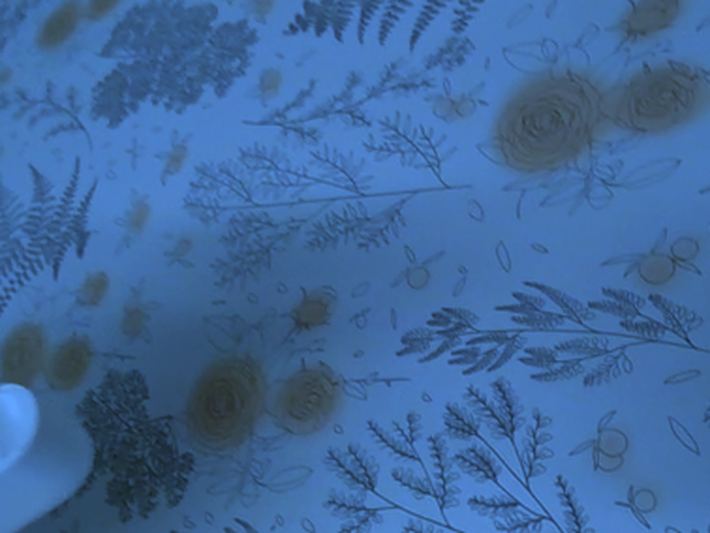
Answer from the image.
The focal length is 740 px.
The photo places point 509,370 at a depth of 249 millimeters.
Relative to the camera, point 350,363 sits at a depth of 285 millimeters.
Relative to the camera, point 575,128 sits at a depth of 276 millimeters.
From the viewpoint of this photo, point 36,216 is 438 millimeters away.
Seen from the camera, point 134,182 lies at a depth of 404 millimeters.
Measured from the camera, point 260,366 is 308 millimeters away.
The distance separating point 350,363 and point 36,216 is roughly 244 millimeters.
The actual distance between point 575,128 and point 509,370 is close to 97 millimeters.
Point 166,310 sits 351 millimeters from the camera.
